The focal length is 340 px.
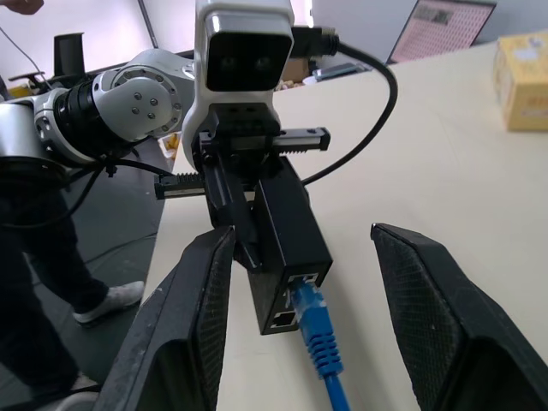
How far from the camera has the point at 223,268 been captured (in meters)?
0.082

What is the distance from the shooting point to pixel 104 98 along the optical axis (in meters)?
0.244

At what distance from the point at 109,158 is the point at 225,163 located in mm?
164

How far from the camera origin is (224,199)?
0.501 feet

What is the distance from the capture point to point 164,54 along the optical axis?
0.853 feet

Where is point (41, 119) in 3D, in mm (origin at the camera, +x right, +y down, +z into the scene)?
(-173, -65, 254)

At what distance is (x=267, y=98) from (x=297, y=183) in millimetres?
70

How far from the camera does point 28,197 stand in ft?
0.925

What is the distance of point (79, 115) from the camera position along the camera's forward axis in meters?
0.251

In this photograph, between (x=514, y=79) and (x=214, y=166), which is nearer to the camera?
(x=214, y=166)

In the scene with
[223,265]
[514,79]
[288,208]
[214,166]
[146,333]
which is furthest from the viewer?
[514,79]

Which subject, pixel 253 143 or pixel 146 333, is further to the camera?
pixel 253 143

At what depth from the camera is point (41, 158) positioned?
0.263 meters

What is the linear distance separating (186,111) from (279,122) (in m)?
0.106

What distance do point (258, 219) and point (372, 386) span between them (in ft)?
0.440

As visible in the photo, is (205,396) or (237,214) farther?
(237,214)

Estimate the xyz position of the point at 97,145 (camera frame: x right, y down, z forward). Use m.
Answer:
(-0.137, -0.048, 0.266)

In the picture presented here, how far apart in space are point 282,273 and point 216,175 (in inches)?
2.67

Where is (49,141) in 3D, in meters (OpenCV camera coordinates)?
(-0.171, -0.049, 0.259)

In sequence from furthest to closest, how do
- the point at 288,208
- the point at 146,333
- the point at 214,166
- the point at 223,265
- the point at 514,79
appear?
the point at 514,79, the point at 214,166, the point at 288,208, the point at 223,265, the point at 146,333

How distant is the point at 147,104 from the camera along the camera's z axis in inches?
9.78

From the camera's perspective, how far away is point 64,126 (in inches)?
10.02
